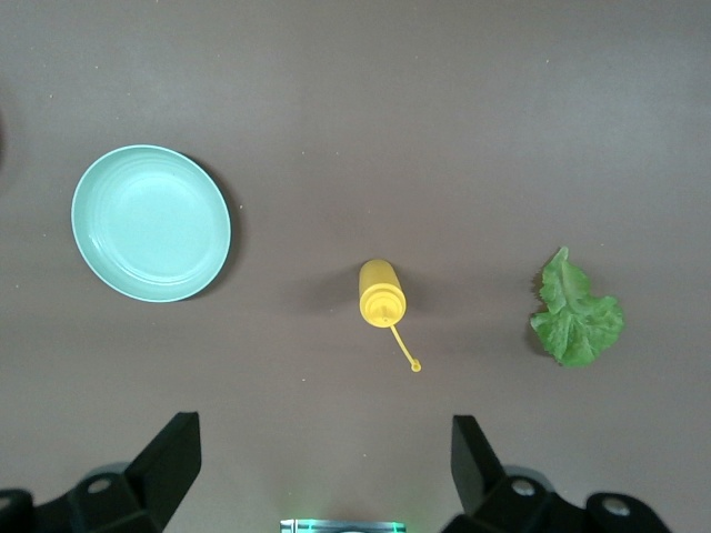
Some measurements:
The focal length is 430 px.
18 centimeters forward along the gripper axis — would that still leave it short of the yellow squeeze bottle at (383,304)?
yes
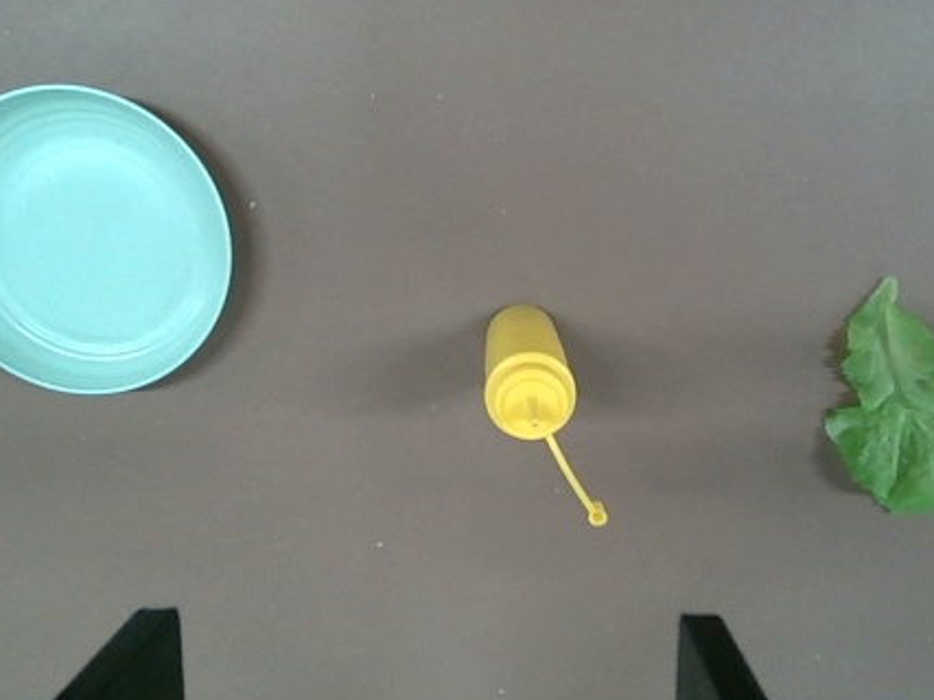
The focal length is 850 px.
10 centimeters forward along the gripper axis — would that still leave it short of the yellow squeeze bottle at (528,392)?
yes
